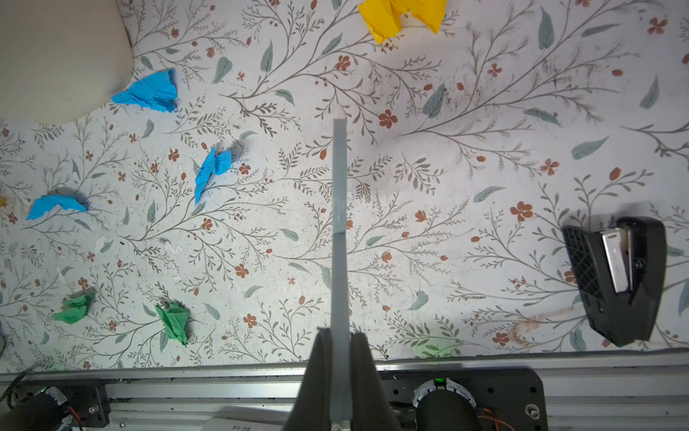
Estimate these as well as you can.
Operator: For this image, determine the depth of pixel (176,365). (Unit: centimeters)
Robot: 35.1
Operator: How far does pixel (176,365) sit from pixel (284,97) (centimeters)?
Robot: 38.5
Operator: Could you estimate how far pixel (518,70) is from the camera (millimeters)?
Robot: 232
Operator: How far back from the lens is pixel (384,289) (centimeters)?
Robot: 27.8
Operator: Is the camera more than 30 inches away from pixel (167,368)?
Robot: no
